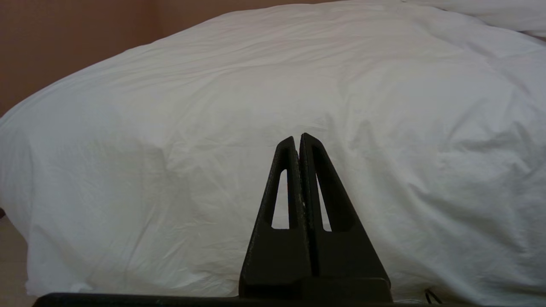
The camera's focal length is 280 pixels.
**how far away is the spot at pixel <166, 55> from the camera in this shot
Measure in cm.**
about 74.2 cm

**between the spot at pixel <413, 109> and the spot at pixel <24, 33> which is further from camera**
the spot at pixel <24, 33>

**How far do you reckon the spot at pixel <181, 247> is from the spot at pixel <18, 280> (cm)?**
about 78.9 cm

